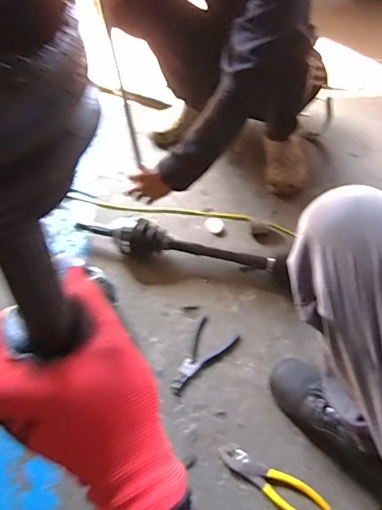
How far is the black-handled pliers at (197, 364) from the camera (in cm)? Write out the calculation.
Edge pixels: (173, 394), (239, 336)
Actual size across the view ≈ 17.0 cm
Size in the image = √((239 - 173)² + (394 - 336)²) = 88 px
Focal length ≈ 440 px
Depth = focal length × actual size / size in the image = 440 × 17.0 / 88 = 85.0 cm
